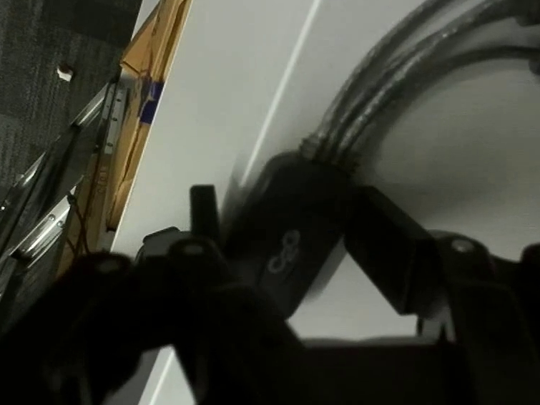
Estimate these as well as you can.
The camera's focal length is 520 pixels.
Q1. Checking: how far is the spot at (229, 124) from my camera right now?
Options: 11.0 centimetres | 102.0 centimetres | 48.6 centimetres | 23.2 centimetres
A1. 48.6 centimetres

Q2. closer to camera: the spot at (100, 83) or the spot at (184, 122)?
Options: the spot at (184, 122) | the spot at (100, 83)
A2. the spot at (184, 122)

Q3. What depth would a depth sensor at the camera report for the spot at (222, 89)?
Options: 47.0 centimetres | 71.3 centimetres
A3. 47.0 centimetres

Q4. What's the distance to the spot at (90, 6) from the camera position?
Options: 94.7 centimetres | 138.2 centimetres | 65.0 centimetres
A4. 138.2 centimetres

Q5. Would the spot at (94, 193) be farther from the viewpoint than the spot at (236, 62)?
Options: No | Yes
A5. Yes

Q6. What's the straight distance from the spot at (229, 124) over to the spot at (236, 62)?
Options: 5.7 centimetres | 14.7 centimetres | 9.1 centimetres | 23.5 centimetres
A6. 5.7 centimetres

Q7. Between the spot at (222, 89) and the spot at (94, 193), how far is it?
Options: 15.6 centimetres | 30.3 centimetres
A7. 30.3 centimetres

